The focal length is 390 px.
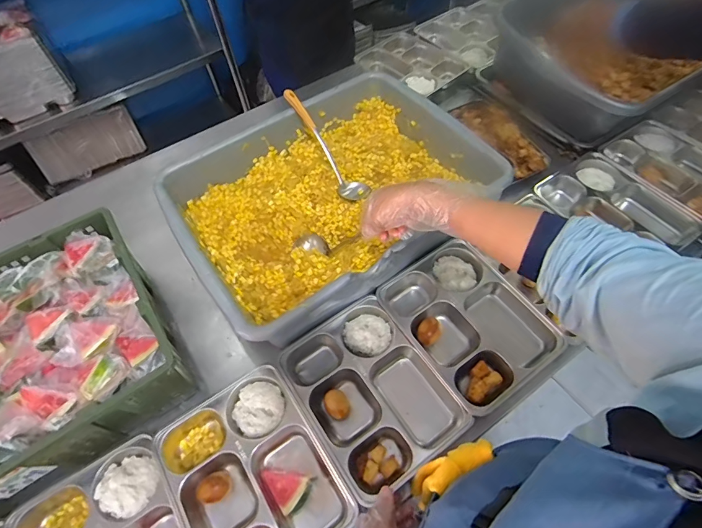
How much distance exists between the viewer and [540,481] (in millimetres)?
304

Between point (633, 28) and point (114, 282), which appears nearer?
point (114, 282)

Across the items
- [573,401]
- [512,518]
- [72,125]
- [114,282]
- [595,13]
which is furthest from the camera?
[72,125]

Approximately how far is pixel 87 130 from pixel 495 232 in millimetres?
2002

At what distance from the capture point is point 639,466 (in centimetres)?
26.1

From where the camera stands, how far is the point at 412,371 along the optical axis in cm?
70.7

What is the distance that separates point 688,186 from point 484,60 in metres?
0.62

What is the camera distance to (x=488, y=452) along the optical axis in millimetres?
526

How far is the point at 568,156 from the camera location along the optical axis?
3.270 ft

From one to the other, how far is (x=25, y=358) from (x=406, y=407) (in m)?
0.65

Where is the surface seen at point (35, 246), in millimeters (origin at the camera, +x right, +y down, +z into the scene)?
(-558, -32, 698)

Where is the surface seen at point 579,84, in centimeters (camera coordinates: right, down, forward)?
(52.9, -41.4, 89.6)

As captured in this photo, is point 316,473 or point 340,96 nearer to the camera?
point 316,473

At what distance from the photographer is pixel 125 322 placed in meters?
0.67

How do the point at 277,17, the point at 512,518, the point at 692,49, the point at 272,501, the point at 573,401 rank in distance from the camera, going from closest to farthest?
the point at 512,518
the point at 272,501
the point at 692,49
the point at 277,17
the point at 573,401

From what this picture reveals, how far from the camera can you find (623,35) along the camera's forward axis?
970mm

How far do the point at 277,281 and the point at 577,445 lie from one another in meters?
0.52

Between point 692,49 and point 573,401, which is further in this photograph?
point 573,401

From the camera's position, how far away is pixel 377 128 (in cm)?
94.1

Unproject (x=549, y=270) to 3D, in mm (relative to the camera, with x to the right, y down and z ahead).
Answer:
(221, 7, 433)

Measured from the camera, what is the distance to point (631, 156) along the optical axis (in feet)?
3.28

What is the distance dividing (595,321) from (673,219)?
0.68 metres

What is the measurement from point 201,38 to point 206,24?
0.08 metres
